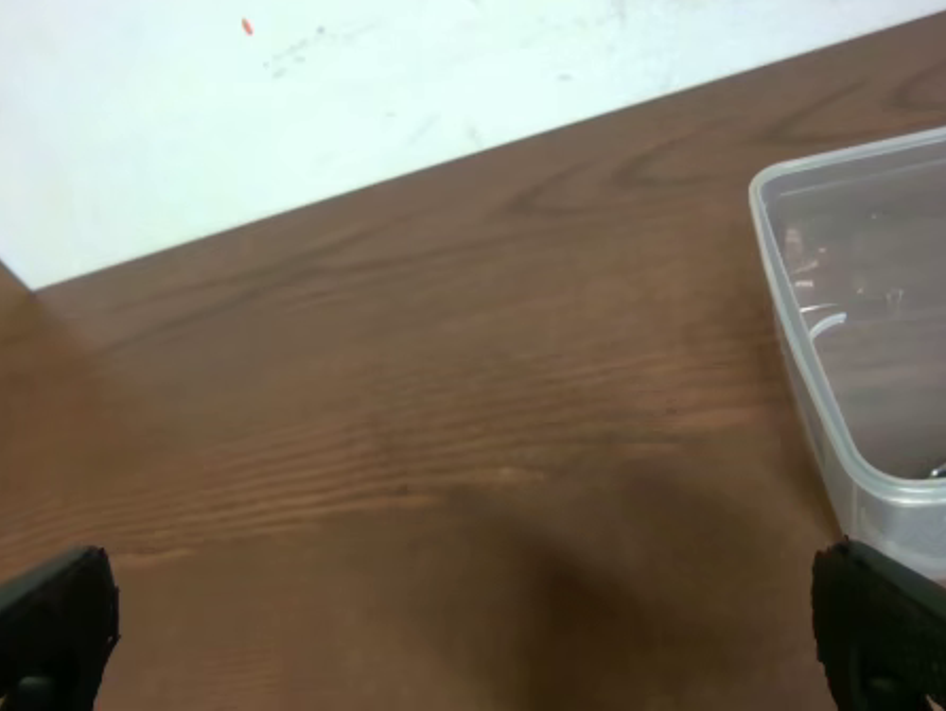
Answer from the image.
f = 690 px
With the gripper as reference, the box located at x=938, y=321 sits to the right.
Along the gripper's pointing direction, the box located at x=938, y=321 lies ahead of the fingertips by 26.4 centimetres.
